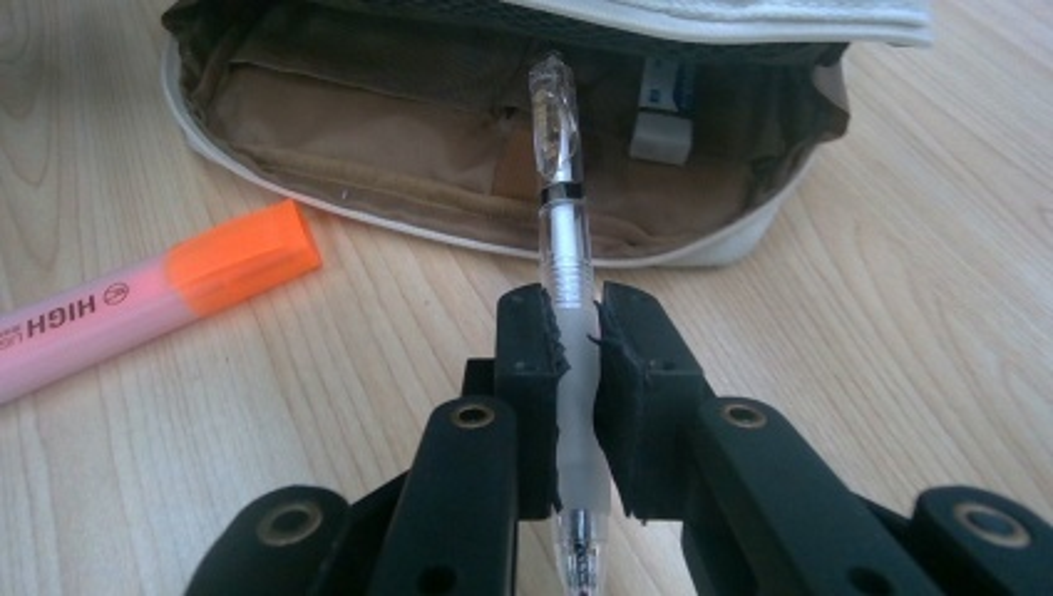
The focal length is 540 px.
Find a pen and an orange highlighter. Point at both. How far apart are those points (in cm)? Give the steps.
Pen: at (582, 485), depth ≈ 8.8 cm
Orange highlighter: at (93, 321), depth ≈ 15.3 cm
Difference across the image ≈ 13.5 cm
Depth difference = 15.3 - 8.8 = 6.5 cm
Distance = √(difference across the image² + depth difference²) = √(13.5² + 6.5²) = 15.0 cm
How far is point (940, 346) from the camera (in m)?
0.149
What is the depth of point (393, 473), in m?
0.143
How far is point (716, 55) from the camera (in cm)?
13.8
